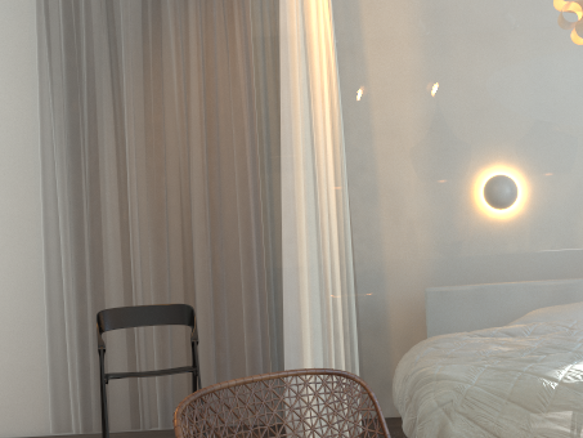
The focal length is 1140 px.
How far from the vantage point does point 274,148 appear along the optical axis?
346cm

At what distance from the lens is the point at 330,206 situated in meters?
3.44

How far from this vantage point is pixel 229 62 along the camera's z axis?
256 inches

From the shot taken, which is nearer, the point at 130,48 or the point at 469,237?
the point at 469,237

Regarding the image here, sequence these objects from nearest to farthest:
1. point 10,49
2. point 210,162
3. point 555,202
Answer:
1. point 555,202
2. point 210,162
3. point 10,49

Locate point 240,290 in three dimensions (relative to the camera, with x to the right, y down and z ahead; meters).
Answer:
(-0.29, 0.40, 6.49)

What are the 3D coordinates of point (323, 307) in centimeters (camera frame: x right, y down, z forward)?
(10, 27, 343)

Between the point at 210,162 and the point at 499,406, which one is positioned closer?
the point at 499,406

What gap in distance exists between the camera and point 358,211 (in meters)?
3.42

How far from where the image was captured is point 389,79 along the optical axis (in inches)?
135

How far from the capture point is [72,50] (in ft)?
21.7

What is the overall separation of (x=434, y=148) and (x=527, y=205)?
1.07ft

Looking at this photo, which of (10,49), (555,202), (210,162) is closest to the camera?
(555,202)

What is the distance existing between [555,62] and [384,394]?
1119 millimetres

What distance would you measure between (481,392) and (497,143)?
29.3 inches

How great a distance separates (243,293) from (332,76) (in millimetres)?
3128

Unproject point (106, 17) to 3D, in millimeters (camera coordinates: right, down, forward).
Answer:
(-1056, -1156, 6630)

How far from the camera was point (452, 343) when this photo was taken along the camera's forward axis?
11.1 feet

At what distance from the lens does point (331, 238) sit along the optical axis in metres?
3.43

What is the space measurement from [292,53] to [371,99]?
0.28 meters

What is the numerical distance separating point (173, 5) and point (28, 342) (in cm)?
219

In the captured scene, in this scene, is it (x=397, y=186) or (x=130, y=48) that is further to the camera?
(x=130, y=48)

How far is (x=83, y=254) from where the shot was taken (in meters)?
6.56
